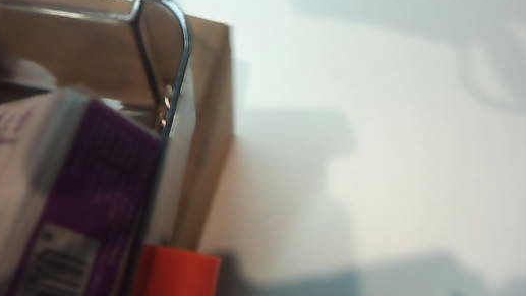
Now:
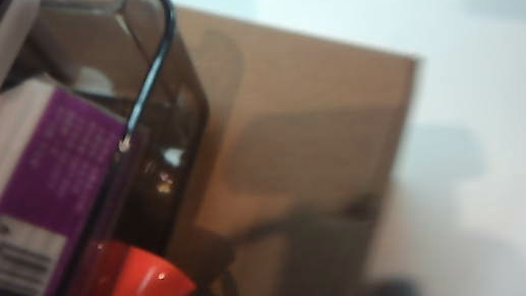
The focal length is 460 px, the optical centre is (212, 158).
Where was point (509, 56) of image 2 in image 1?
[317, 25]
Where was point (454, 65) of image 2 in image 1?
[275, 33]
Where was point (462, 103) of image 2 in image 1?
[281, 65]
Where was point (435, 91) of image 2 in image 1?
[261, 55]
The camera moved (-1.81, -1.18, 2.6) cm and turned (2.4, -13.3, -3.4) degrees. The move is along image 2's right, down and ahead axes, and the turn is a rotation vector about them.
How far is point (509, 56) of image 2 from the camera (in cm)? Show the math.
Same point in image 1: (317, 25)
Lens distortion: small
With the camera's turn undone = (317, 25) rotated by (-2.4, 13.3, 3.4) degrees = (444, 45)
Parallax in x = 444 - 509 = -65 px
Pixels from centre = 444 - 212 = 232 px
Depth = (focal length * move right - pixels from centre * move ahead) / parallax = (460 * (-1.81) - 232 * 2.6) / (-65) = (-832.6 - 603.2) / (-65) = -1435.8 / (-65) = 22.1 cm
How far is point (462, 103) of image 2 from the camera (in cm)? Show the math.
Same point in image 1: (281, 65)
Lens distortion: small
With the camera's turn undone = (281, 65) rotated by (-2.4, 13.3, 3.4) degrees = (401, 87)
Parallax in x = 401 - 462 = -61 px
Pixels from centre = 401 - 212 = 189 px
Depth = (focal length * move right - pixels from centre * move ahead) / parallax = (460 * (-1.81) - 189 * 2.6) / (-61) = (-832.6 - 491.4) / (-61) = -1324 / (-61) = 21.7 cm
